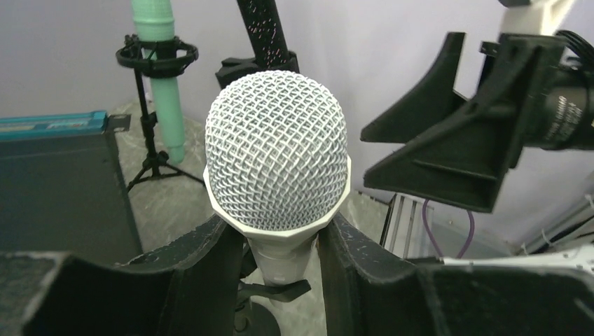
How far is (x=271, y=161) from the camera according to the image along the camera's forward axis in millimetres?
77

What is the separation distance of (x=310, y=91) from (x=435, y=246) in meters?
0.642

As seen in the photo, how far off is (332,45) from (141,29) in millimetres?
335

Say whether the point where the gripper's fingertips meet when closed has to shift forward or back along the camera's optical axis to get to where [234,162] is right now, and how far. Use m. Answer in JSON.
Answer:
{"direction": "back", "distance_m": 0.071}

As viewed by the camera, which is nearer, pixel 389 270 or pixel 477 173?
pixel 389 270

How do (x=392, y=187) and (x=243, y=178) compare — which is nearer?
(x=243, y=178)

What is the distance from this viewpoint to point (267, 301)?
48.9cm

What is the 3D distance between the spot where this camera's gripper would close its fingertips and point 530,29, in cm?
19.0

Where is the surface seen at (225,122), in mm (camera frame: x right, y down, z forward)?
(-18, -13, 79)

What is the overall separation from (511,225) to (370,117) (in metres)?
0.392

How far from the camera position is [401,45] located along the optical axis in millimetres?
514

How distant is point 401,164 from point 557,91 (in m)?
0.108

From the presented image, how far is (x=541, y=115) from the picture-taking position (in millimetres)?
192

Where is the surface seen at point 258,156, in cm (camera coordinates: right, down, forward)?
(-1.0, -0.3, 7.7)

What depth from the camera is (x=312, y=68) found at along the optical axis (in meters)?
0.603

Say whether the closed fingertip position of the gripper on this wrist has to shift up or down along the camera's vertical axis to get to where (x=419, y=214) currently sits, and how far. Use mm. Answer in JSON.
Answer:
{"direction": "down", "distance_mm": 84}

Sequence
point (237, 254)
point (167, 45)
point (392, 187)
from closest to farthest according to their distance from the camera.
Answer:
point (237, 254) → point (392, 187) → point (167, 45)

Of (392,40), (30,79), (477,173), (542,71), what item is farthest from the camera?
(30,79)

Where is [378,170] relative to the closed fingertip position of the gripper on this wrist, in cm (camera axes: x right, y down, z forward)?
(6.2, -1.7, 5.7)

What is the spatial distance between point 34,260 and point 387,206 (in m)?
0.711

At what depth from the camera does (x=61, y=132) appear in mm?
258

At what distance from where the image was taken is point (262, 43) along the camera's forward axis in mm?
330

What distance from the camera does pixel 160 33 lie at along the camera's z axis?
0.345 metres

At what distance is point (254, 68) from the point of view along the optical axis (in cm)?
35.3

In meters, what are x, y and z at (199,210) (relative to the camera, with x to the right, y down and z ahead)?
(-0.188, 0.078, 0.587)

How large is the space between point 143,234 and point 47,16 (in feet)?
1.400
